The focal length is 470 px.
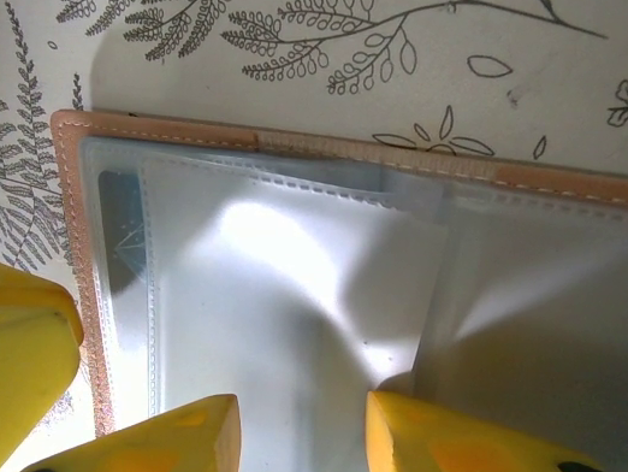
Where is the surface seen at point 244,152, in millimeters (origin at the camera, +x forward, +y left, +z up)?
(94, 14, 17)

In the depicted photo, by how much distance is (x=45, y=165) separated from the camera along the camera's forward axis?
0.128 metres

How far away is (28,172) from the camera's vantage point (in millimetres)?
133

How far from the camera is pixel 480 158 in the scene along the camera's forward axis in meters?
0.076

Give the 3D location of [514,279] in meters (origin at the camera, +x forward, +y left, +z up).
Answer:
(0.078, -0.033, -0.007)

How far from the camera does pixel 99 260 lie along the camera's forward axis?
0.409ft

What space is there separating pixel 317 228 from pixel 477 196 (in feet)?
0.094

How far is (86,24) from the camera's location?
0.106m

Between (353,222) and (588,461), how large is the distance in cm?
5.0

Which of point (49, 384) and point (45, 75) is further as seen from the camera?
point (45, 75)

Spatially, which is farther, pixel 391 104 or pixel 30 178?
pixel 30 178

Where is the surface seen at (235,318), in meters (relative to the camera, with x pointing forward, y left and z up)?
(0.105, 0.018, -0.019)

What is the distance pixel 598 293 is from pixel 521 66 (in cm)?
3.6

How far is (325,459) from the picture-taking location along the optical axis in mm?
107

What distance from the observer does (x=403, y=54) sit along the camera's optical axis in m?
0.077

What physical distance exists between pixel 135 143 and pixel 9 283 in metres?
0.042

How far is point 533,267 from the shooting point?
0.249 ft

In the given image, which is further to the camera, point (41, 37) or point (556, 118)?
point (41, 37)

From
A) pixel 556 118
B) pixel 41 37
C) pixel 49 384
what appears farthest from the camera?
pixel 41 37

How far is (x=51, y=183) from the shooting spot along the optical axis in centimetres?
12.9

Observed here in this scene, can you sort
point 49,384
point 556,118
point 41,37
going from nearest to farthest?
point 556,118 < point 49,384 < point 41,37

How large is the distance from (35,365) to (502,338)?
0.281ft

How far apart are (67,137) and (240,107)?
0.056 m
